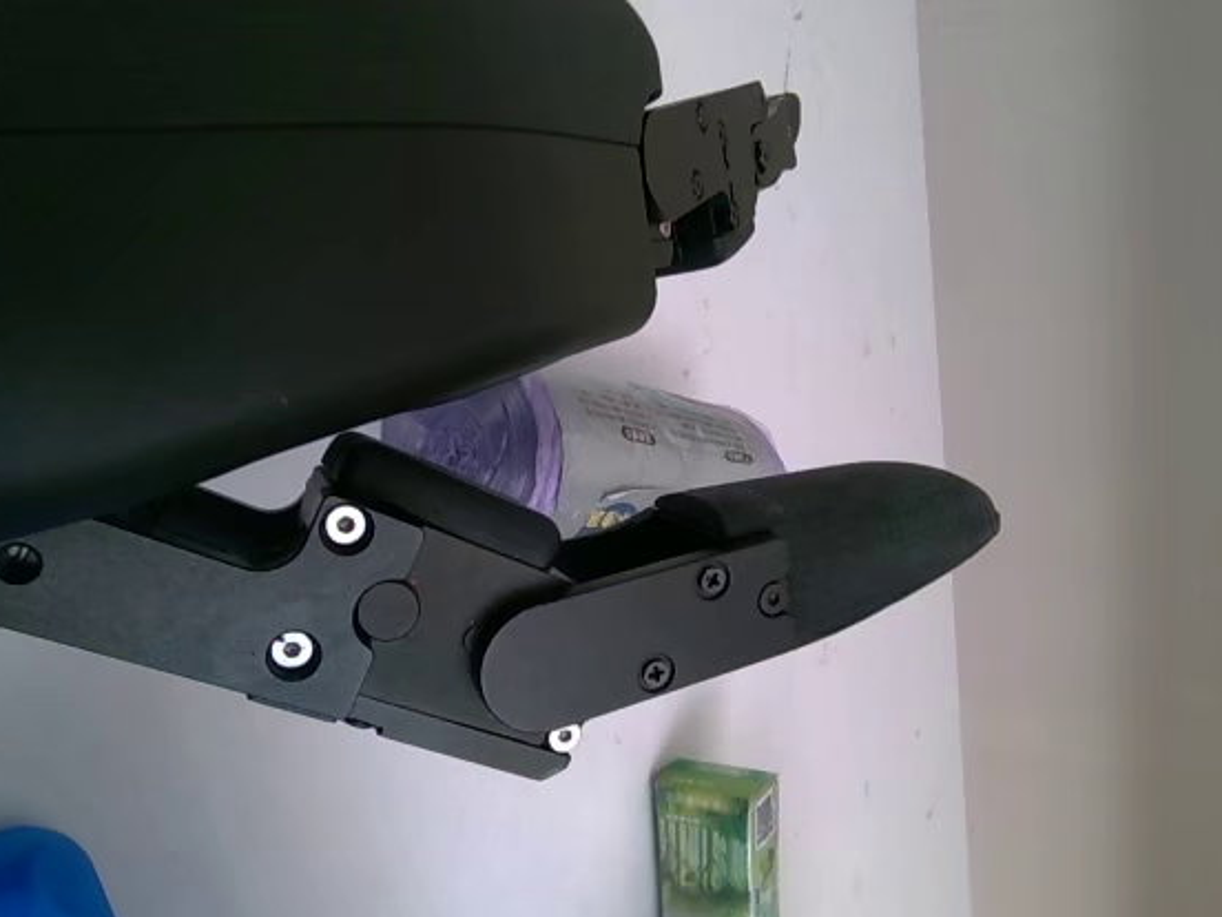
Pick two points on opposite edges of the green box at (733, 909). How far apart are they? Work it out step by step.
True span ≈ 3.6 cm
Edges: (659, 911), (777, 909)
Span in the image = sqrt((777 - 659)^2 + (911 - 909)^2) = 118 px
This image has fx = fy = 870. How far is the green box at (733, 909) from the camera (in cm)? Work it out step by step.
Depth = focal length * true span / span in the image = 870 * 3.6 / 118 = 26.5 cm
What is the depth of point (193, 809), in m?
0.16
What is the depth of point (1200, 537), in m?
0.43
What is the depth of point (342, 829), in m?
0.18
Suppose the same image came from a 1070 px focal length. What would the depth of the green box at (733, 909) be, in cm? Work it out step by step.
Depth = focal length * true span / span in the image = 1070 * 3.6 / 118 = 32.6 cm
